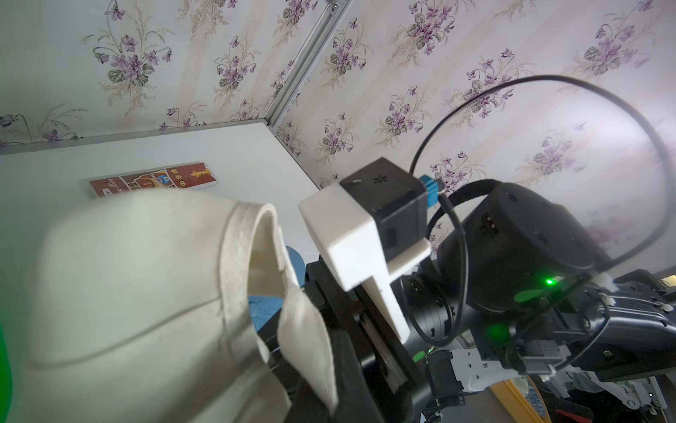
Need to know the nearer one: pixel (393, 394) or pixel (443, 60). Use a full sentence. Of pixel (393, 394) and pixel (443, 60), nearest the camera position is pixel (393, 394).
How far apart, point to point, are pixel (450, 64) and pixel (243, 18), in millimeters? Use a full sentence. The straight-line distance between pixel (450, 64) and pixel (243, 18) is 499 millimeters.
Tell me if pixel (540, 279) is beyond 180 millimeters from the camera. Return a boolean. false
